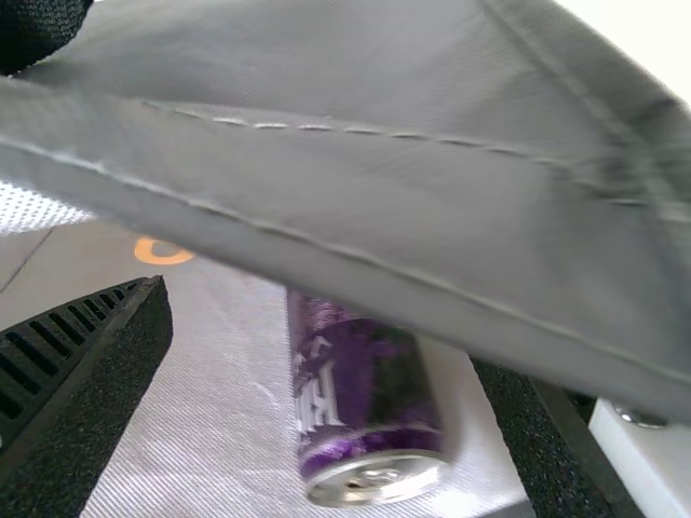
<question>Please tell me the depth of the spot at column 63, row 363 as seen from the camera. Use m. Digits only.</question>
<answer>0.08</answer>
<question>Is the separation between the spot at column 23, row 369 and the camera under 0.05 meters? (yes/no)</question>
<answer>No</answer>
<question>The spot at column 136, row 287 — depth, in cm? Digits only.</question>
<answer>10</answer>
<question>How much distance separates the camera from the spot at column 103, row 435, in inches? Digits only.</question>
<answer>3</answer>
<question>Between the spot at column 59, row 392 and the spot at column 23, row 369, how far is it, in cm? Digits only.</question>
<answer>1</answer>
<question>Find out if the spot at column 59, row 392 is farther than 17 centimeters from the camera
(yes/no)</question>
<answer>No</answer>
